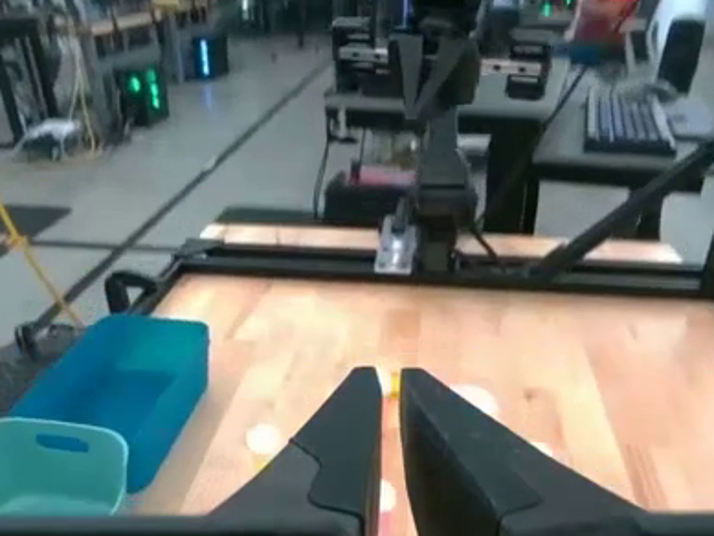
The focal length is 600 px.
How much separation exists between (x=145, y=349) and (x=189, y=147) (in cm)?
391.0

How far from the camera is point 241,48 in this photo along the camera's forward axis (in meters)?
6.164

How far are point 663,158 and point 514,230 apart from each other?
0.944ft

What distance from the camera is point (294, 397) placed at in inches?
24.01

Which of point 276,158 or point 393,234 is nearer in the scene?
point 393,234

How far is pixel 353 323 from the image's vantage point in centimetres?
73.2

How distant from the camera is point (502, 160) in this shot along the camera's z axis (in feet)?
3.771

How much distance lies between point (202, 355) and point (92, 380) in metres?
0.122

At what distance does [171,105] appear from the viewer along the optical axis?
537.9 centimetres

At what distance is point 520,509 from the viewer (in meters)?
0.059

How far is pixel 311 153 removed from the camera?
4120 millimetres

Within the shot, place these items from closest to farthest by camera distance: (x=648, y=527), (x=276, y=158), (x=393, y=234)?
1. (x=648, y=527)
2. (x=393, y=234)
3. (x=276, y=158)

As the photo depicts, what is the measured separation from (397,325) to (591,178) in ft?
1.930

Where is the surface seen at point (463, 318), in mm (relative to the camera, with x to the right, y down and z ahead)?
(132, 63, 743)

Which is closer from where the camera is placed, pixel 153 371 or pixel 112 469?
pixel 112 469

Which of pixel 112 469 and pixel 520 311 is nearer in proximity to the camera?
pixel 112 469

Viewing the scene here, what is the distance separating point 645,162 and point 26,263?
8.732 ft

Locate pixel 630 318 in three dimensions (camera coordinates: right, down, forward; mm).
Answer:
(336, 63, 740)

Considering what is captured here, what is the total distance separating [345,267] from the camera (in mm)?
831

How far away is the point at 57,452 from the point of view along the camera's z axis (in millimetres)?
464

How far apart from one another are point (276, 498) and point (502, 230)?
1182mm

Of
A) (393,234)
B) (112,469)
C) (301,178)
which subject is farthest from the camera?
(301,178)

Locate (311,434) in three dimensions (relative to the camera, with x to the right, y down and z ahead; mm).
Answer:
(-6, 22, 77)
